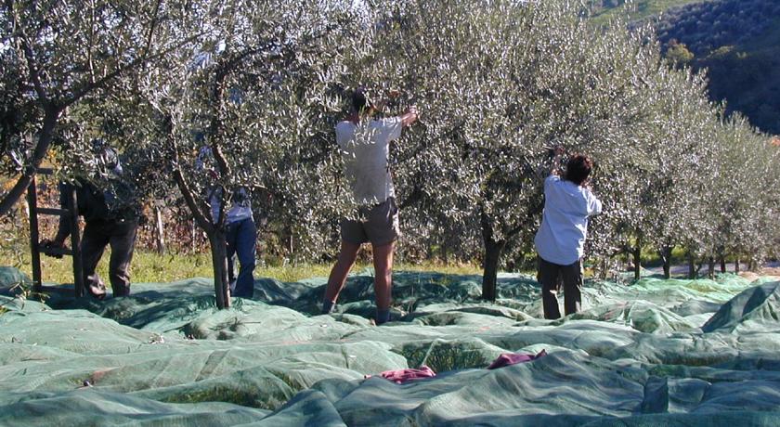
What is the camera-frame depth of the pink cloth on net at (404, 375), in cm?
452.7
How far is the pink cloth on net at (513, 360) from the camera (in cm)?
458.2
